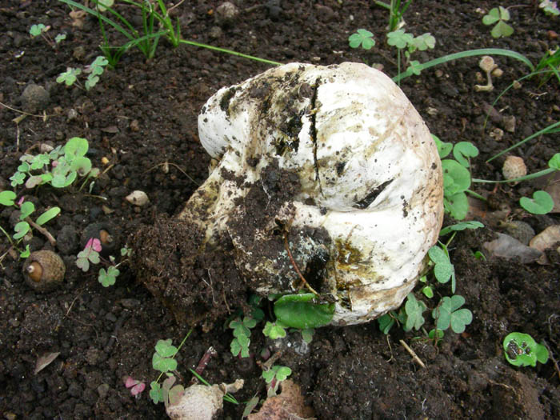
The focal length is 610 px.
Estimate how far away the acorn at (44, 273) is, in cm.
33.2
